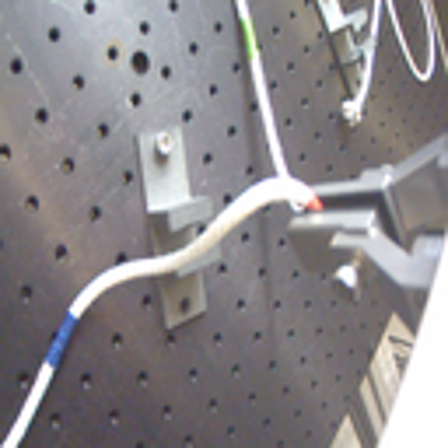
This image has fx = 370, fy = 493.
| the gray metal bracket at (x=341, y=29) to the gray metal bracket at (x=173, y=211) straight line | 211 millimeters |
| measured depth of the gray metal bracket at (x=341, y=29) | 296 millimeters |
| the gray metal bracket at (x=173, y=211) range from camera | 183 millimeters |
